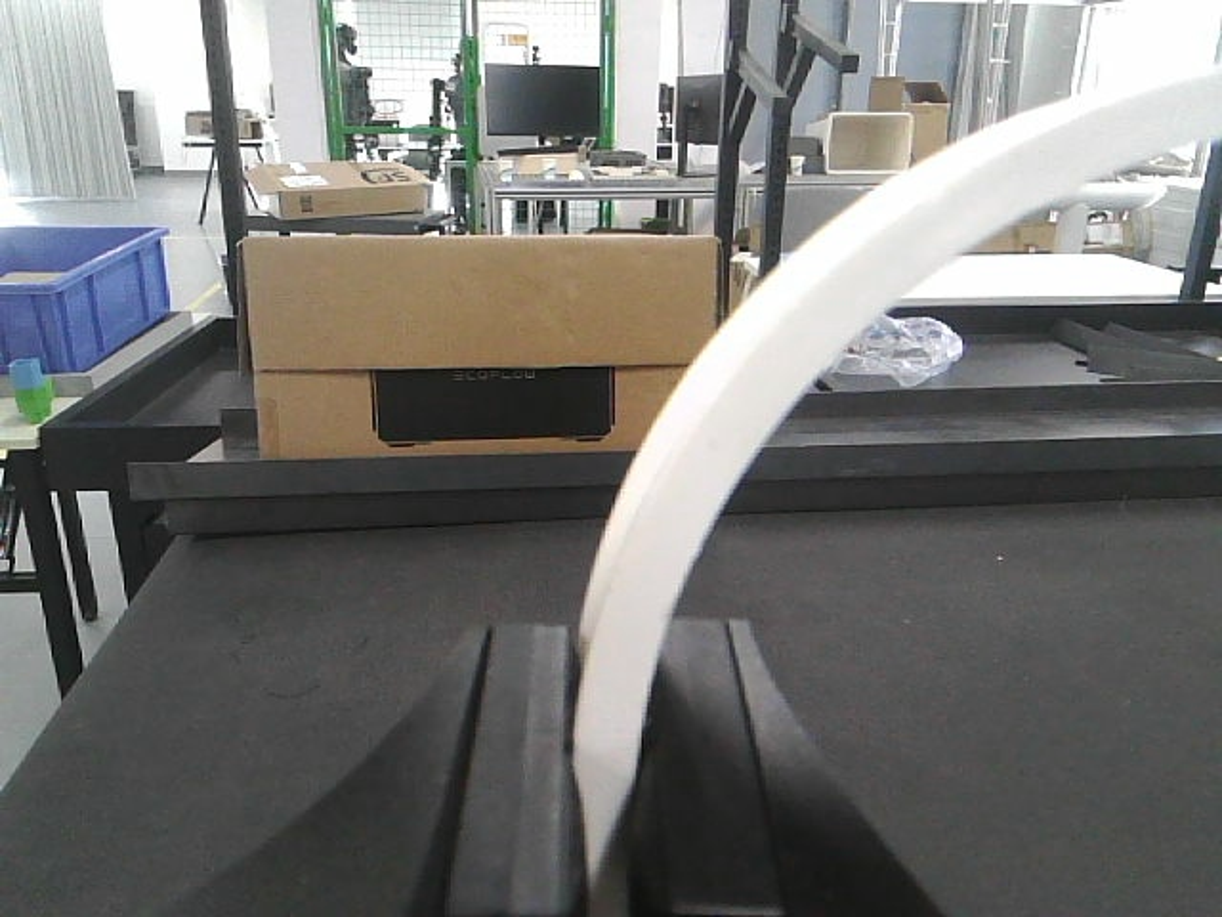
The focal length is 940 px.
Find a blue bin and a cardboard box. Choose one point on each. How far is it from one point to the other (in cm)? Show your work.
Blue bin: at (67, 287), depth ≈ 139.4 cm
Cardboard box: at (480, 352), depth ≈ 91.3 cm
Offset in the image plane ≈ 67.1 cm
Depth offset = 139.4 - 91.3 = 48.1 cm
Distance = √(offset in the image plane² + depth offset²) = √(67.1² + 48.1²) = 82.6 cm
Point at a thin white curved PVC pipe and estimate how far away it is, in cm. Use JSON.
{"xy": [764, 344], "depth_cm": 8.3}
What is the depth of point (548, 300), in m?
0.91
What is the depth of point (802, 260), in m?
0.09
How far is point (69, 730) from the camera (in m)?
0.66
